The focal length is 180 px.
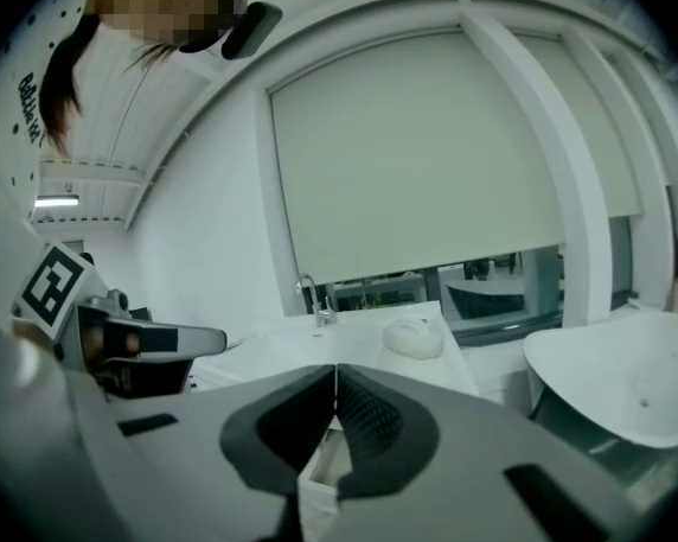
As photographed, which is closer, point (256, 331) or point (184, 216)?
point (256, 331)

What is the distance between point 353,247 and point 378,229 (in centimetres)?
16.2

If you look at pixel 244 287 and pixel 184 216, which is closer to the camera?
pixel 244 287

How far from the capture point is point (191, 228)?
121.9 centimetres

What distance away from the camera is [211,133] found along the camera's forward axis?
105.8 cm

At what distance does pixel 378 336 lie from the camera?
606 mm

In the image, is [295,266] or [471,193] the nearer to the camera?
[471,193]

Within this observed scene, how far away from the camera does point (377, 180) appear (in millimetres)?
861

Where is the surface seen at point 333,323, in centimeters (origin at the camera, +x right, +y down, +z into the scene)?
(-2.4, 23.8, 79.4)

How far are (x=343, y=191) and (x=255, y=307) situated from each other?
2.798 feet

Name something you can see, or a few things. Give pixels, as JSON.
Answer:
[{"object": "white tub", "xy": [622, 372]}]

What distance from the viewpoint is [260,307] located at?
1005mm

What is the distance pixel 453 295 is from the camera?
56.17 inches

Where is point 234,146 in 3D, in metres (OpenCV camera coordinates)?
(-0.712, -0.848, 0.969)

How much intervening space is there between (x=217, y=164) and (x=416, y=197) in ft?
4.435

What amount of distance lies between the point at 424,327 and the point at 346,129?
1.076 metres

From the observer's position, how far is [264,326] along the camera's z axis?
95.4cm

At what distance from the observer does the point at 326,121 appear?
0.907m
